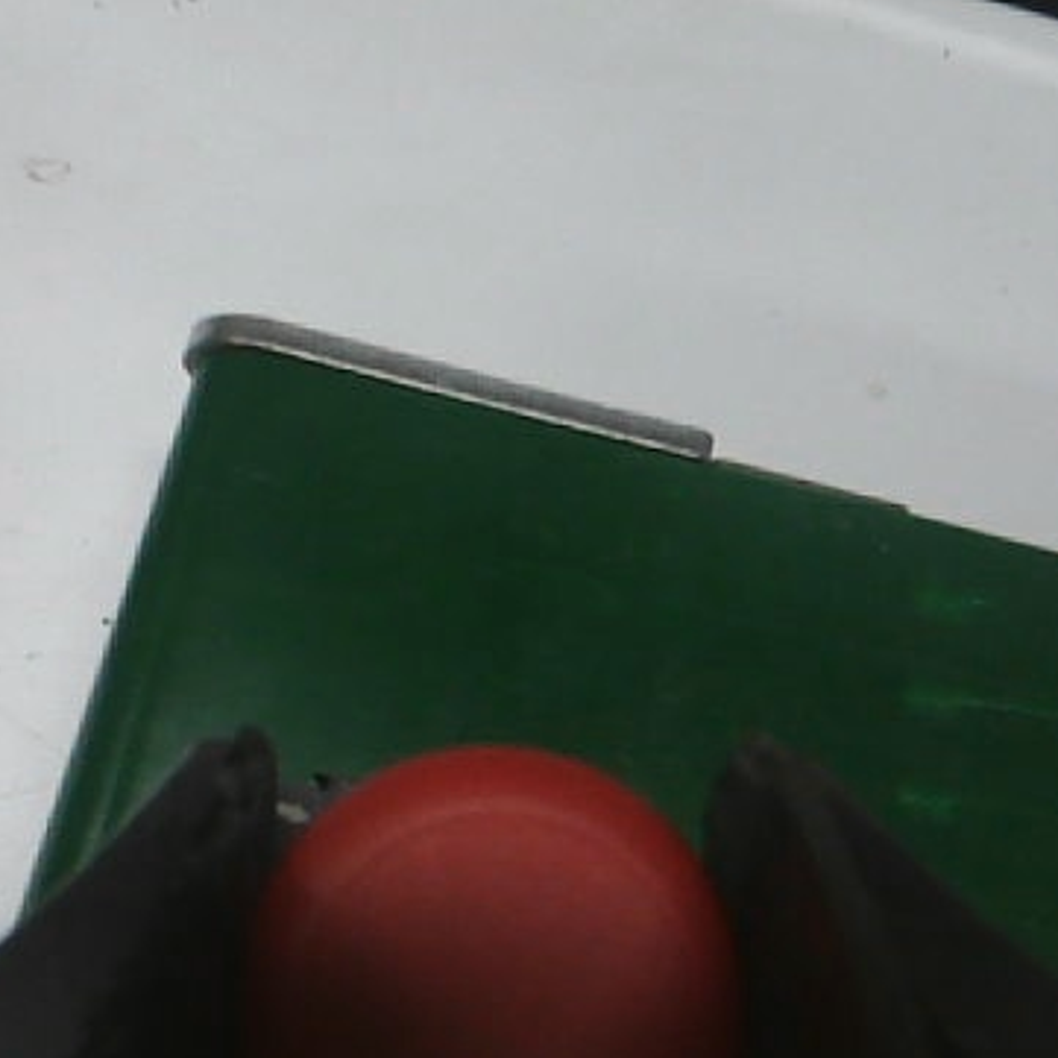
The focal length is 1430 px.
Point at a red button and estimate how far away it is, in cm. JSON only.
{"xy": [496, 983], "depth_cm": 10.4}
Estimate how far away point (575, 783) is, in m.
0.113
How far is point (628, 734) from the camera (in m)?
0.206
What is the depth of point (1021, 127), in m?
0.350
